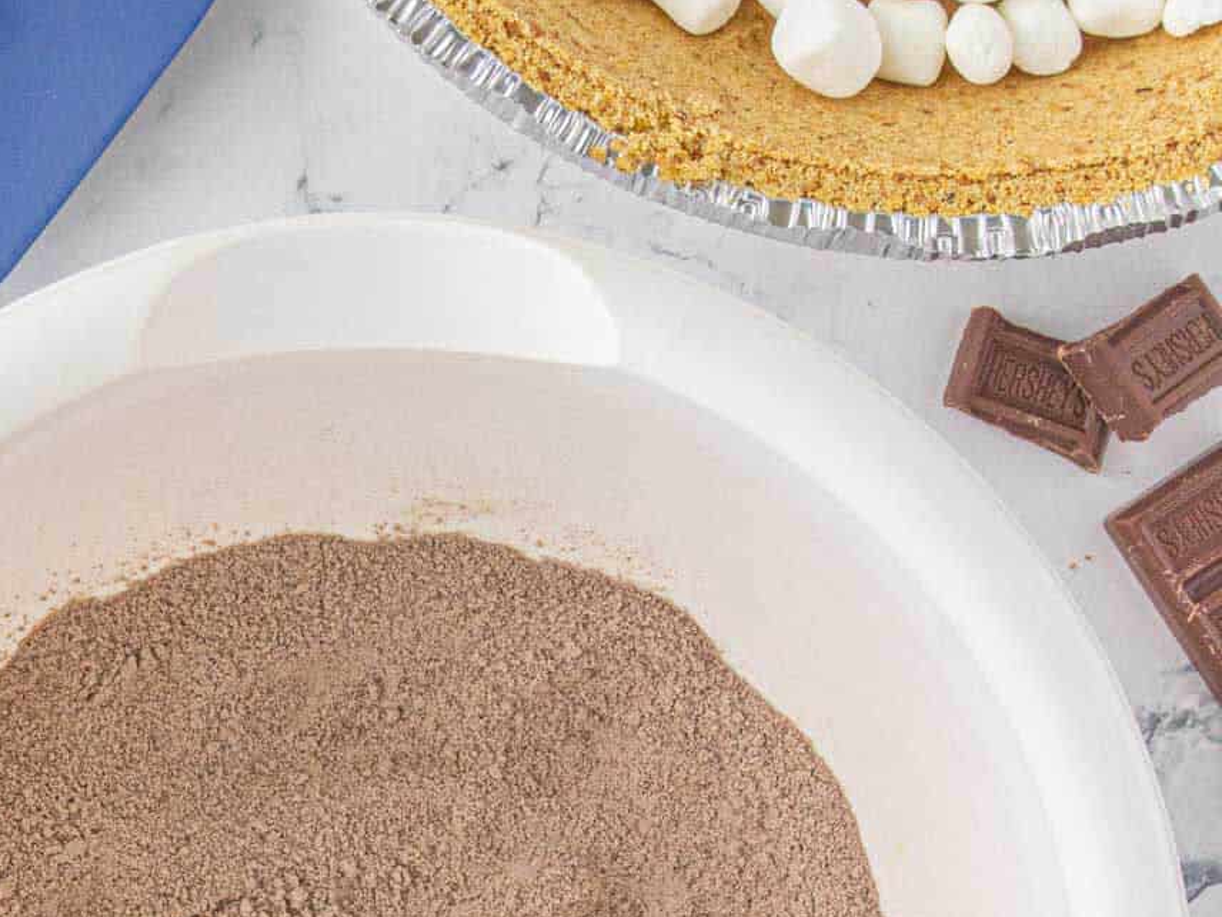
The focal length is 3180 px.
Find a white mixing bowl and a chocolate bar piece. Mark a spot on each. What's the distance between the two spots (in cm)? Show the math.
White mixing bowl: pixel (514, 463), depth ≈ 52.2 cm
Chocolate bar piece: pixel (1025, 389), depth ≈ 53.4 cm
Difference in the image plane ≈ 8.8 cm
Depth difference = 53.4 − 52.2 = 1.2 cm
Total distance = √(difference in the image plane² + depth difference²) = √(8.8² + 1.2²) = 8.9 cm
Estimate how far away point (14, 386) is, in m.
0.48
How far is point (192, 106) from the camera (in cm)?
54.0
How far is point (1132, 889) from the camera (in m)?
0.48
